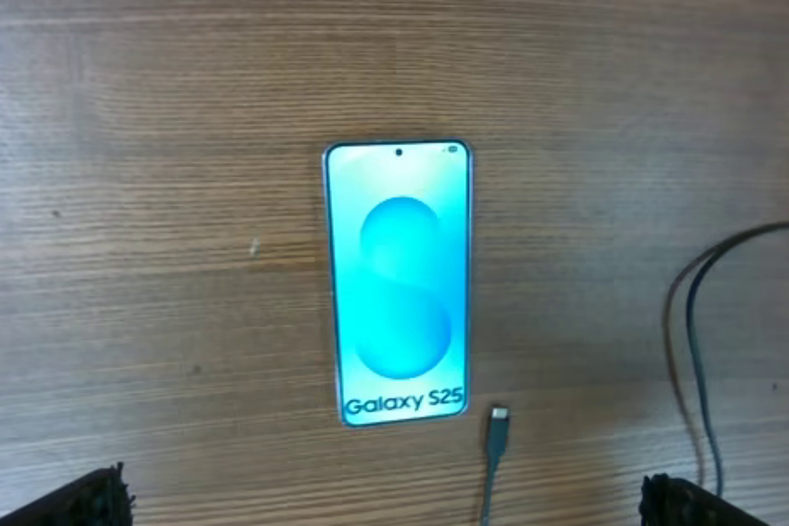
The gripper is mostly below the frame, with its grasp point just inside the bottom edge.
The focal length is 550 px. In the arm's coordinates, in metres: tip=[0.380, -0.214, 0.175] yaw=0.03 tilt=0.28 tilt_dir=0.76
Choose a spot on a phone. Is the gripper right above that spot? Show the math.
Phone: at (398, 184)
Spot straight below the gripper: (314, 275)
Gap right in the picture ≈ 0.039 m
Gap up in the picture ≈ 0.045 m
Picture right, in the arm's axes = (cos(yaw), sin(yaw)) = (cos(0.03), sin(0.03)) = (1.000, 0.030)
Picture up, in the arm's axes = (-sin(yaw), cos(yaw)) = (-0.030, 1.000)
Move = gap right × picture right + gap up × picture up = 0.039 × (1.000, 0.030) + 0.045 × (-0.030, 1.000) = (0.038, 0.046) m
Goal = tip + move = (0.380, -0.214) + (0.038, 0.046) = (0.418, -0.168) m
Length of the move = √(0.038² + 0.046²) = 0.060 m
Lined up (within 0.02 m)? 0.060 ≥ 0.02, so no
